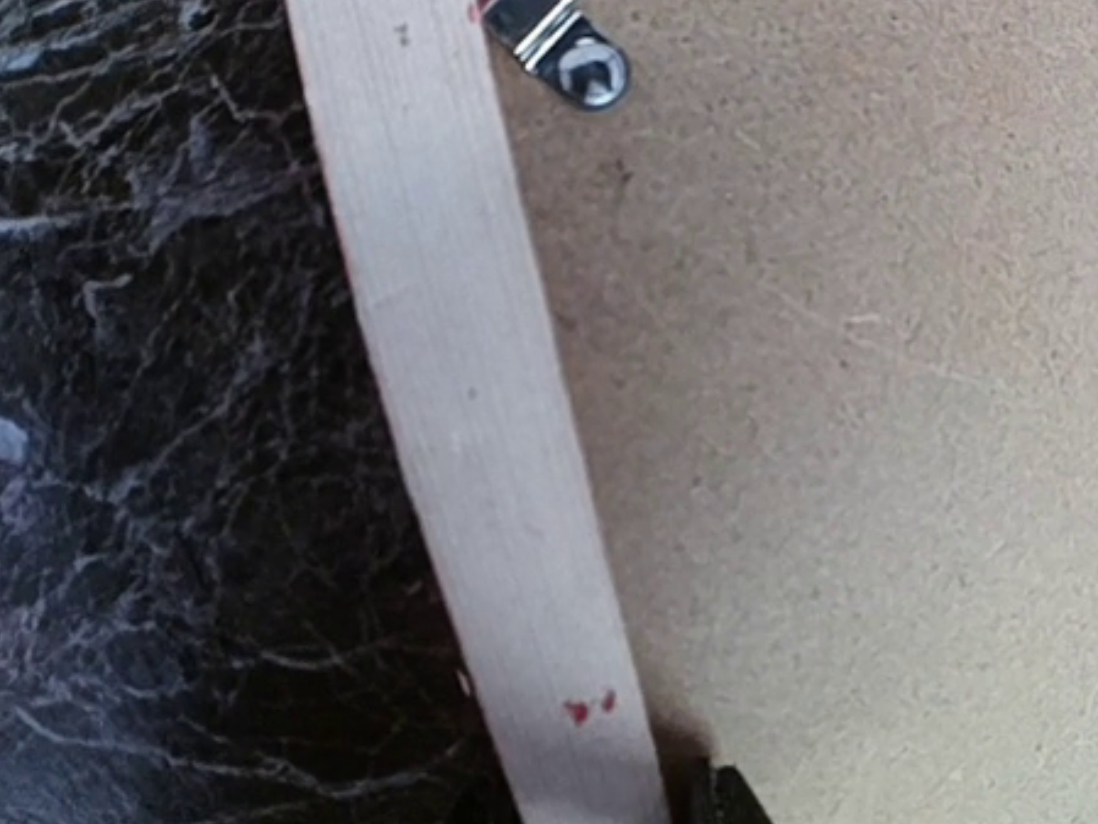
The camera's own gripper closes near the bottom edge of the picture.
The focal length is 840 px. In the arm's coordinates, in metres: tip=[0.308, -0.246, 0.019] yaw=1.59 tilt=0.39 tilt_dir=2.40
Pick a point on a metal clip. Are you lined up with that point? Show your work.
Metal clip: at (534, 15)
Going straight down, the gripper lands at: (605, 806)
Offset right in the picture ≈ -0.005 m
Offset up in the picture ≈ 0.091 m
Picture right, in the arm's axes = (cos(yaw), sin(yaw)) = (cos(1.59), sin(1.59)) = (-0.019, 1.000)
Picture up, in the arm's axes = (-sin(yaw), cos(yaw)) = (-1.000, -0.019)
Move = offset right * picture right + offset up * picture up = -0.005 * (-0.019, 1.000) + 0.091 * (-1.000, -0.019) = (-0.091, -0.007) m
Goal = tip + move = (0.308, -0.246) + (-0.091, -0.007) = (0.217, -0.253) m
Distance to move = sqrt((-0.091)^2 + (-0.007)^2) = 0.091 m
Lined up (within 0.02 m)? 0.091 >= 0.02, so no
